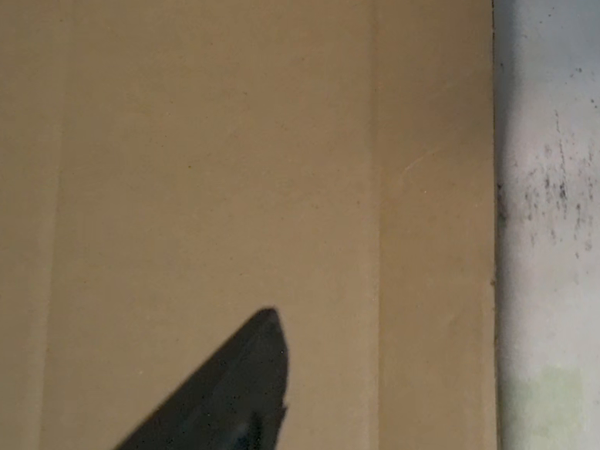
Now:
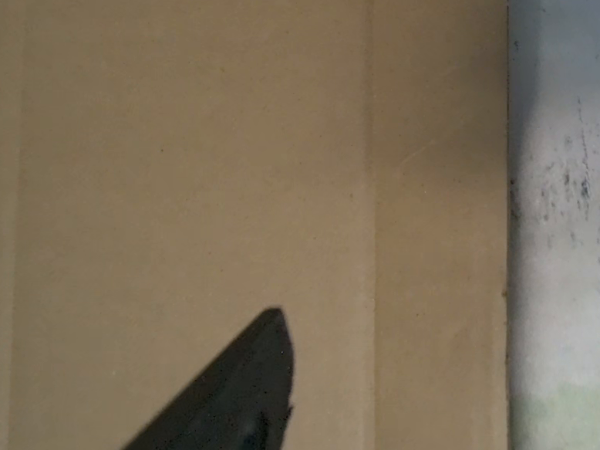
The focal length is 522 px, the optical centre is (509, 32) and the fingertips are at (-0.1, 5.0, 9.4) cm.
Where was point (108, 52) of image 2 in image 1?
[142, 80]
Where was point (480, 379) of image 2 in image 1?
[472, 362]
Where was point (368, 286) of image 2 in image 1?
[373, 283]
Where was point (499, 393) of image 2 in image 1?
[489, 375]
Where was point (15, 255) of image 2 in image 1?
[52, 266]
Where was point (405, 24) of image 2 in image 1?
[405, 50]
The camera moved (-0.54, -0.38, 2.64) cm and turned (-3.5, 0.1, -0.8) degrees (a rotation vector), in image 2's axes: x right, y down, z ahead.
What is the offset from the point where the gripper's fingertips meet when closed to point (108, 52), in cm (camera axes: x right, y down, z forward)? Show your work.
Match in image 1: (142, 80)
Lens distortion: small
Without the rotation = (142, 80) rotated by (3.5, -0.1, 0.8) degrees = (141, 43)
Parallax in x = 141 − 108 = 33 px
Pixels from centre = 141 − 509 = -368 px
Depth = (focal length × move right − pixels from centre × move ahead) / parallax = (522 × (-0.54) − (-368) × 2.64) / 33 = (-281.88 − (-971.52)) / 33 = 689.64 / 33 = 20.9 cm
Right of the camera = (x − centre x) × depth / focal length = (108 − 509) × 20.9 / 522 = -16.1 cm
Down from the camera = (y − centre y) × depth / focal length = (52 − 32) × 20.9 / 522 = 0.8 cm
Offset = (right, down, depth) − fingertips = (-16.1, 0.8, 20.9) − (-0.1, 5.0, 9.4) = (-16.0, -4.2, 11.5) cm
Is that point where the fingertips would close? no
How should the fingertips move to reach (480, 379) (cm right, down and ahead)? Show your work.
Match in image 1: (472, 362)
Lens distortion: small
Without the rotation = (472, 362) rotated by (3.5, -0.1, 0.8) degrees = (468, 318)
Parallax in y = 318 − 379 = -61 px
Pixels from centre = 318 − 32 = 286 px
Depth = (focal length × move down − pixels from centre × move ahead) / parallax = (522 × (-0.38) − 286 × 2.64) / (-61) = (-198.36 − 755.04) / (-61) = -953.4 / (-61) = 15.6 cm
Right of the camera ≈ -0.9 cm
Down from the camera ≈ 9.7 cm
Offset = (right, down, depth) − fingertips = (-0.9, 9.7, 15.6) − (-0.1, 5.0, 9.4) = (-0.8, 4.7, 6.2) cm
Is that point where the fingertips would close? no
